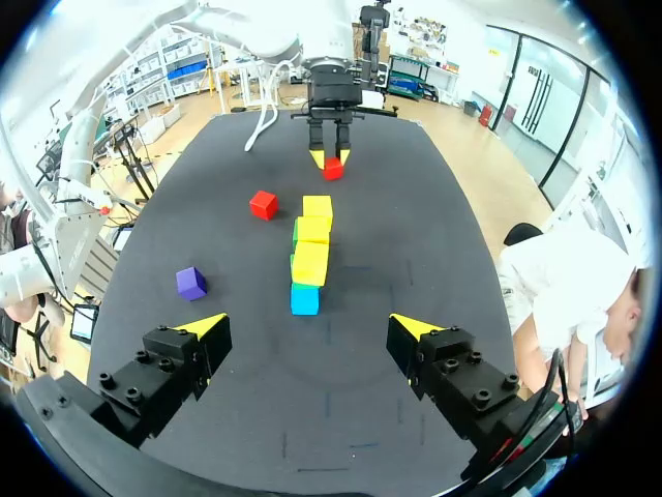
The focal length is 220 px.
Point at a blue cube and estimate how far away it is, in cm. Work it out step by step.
Pixel: (304, 295)
Edge pixels: (291, 299), (319, 299)
Apparent size = 319 − 291 = 28 px
Physical size ≈ 3.1 cm
Distance from the camera = focal length × physical size / apparent size = 220 × 3.1 / 28 = 24.4 cm
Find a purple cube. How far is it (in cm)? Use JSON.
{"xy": [191, 285], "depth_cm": 23.3}
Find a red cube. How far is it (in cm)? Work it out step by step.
Pixel: (265, 202)
Edge pixels: (252, 199), (276, 211)
Apparent size = √((276 − 252)² + (211 − 199)²) = 27 px
Physical size ≈ 4.2 cm
Distance from the camera = focal length × physical size / apparent size = 220 × 4.2 / 27 = 34.2 cm
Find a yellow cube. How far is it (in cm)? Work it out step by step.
Pixel: (311, 256)
Edge pixels: (307, 284), (312, 242)
Apparent size = √((312 − 307)² + (284 − 242)²) = 42 px
Physical size ≈ 3.8 cm
Distance from the camera = focal length × physical size / apparent size = 220 × 3.8 / 42 = 19.9 cm
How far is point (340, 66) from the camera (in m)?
0.281
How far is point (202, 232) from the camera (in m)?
0.317
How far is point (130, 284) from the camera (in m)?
0.255
